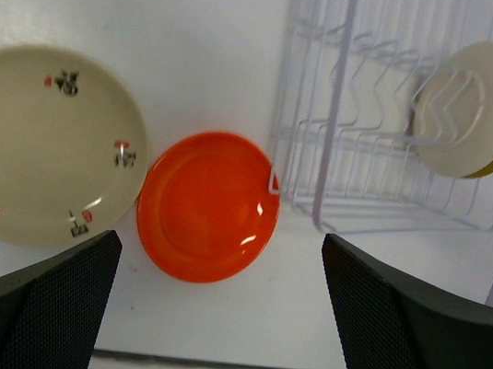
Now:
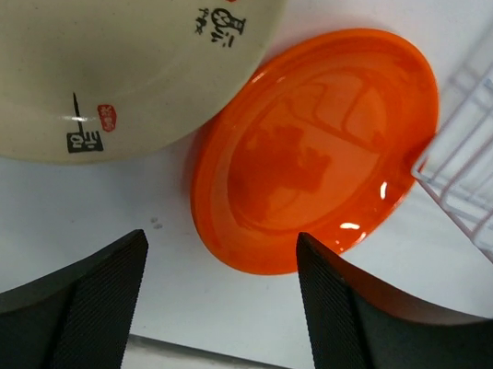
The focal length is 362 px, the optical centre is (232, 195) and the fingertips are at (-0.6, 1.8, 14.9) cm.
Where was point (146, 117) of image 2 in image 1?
[105, 210]
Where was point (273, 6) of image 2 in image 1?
[144, 143]
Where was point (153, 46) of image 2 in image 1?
[99, 178]
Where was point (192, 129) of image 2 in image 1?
[127, 208]
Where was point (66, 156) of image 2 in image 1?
[72, 238]
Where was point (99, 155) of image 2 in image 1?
[87, 233]
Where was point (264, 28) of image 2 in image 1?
[144, 152]
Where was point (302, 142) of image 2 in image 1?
[196, 198]
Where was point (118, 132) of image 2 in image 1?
[94, 221]
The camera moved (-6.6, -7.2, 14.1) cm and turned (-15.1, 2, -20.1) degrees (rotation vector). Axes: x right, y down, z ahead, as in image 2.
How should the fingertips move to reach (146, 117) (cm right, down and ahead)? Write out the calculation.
Same point in image 1: (105, 210)
Lens distortion: small
Without the rotation = (105, 210) rotated by (15.1, -2, 20.1) degrees = (105, 65)
Parallax in y = 65 - 117 = -52 px
Pixels from centre = 65 - 195 = -130 px
Depth = (focal length * move down - pixels from centre * move ahead) / parallax = (362 * (-7.2) - (-130) * 14.1) / (-52) = (-2606.4 - (-1833)) / (-52) = -773.4 / (-52) = 14.9 cm
Right of the camera = (x - centre x) * depth / focal length = (146 - 232) * 14.9 / 362 = -3.5 cm
Down from the camera = (y - centre y) * depth / focal length = (117 - 195) * 14.9 / 362 = -3.2 cm
Offset = (right, down, depth) - fingertips = (-3.5, -3.2, 14.9) - (-0.6, 1.8, 14.9) = (-2.9, -5.0, 0.0) cm
Between the fingers? no
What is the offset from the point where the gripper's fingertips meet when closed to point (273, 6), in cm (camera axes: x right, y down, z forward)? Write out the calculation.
Same point in image 1: (144, 143)
Lens distortion: small
Without the rotation = (144, 143) rotated by (15.1, -2, 20.1) degrees = (166, 7)
Parallax in x = 166 - 273 = -107 px
Pixels from centre = 166 - 232 = -66 px
Depth = (focal length * move right - pixels from centre * move ahead) / parallax = (362 * (-6.6) - (-66) * 14.1) / (-107) = (-2389.2 - (-930.6)) / (-107) = -1458.6 / (-107) = 13.6 cm
Right of the camera = (x - centre x) * depth / focal length = (273 - 232) * 13.6 / 362 = 1.5 cm
Down from the camera = (y - centre y) * depth / focal length = (6 - 195) * 13.6 / 362 = -7.1 cm
Offset = (right, down, depth) - fingertips = (1.5, -7.1, 13.6) - (-0.6, 1.8, 14.9) = (2.1, -8.9, -1.3) cm
Between the fingers? no
